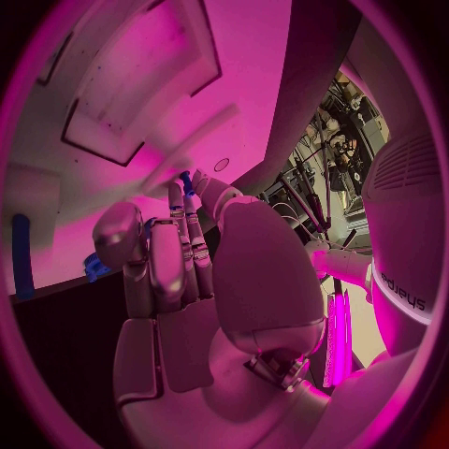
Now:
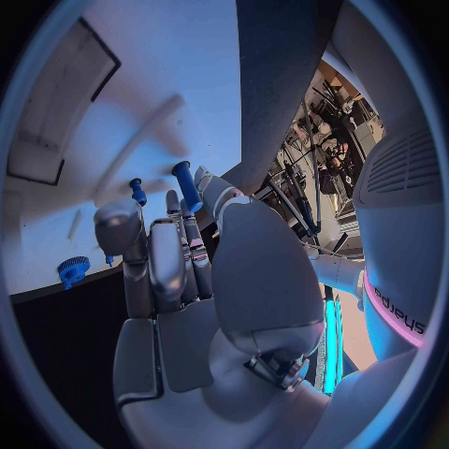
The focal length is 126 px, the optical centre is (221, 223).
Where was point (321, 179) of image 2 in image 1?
[330, 176]
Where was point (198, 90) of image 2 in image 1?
[249, 100]
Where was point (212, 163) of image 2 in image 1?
[241, 161]
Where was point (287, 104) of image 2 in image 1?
[306, 110]
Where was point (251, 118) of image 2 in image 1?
[278, 123]
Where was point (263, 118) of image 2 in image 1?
[287, 122]
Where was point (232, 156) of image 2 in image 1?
[258, 155]
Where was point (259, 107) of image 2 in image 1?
[286, 114]
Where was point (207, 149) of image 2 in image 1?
[242, 148]
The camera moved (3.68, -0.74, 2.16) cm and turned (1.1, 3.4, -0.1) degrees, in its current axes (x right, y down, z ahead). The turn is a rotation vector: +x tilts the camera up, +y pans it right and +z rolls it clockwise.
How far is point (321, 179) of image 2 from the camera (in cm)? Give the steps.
In image 1: (330, 176)
Lens distortion: too large to triangulate
Depth by eye ~ 229.0 cm
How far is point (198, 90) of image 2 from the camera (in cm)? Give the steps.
In image 1: (249, 100)
Lens distortion: too large to triangulate
Depth by eye ~ 7.2 cm
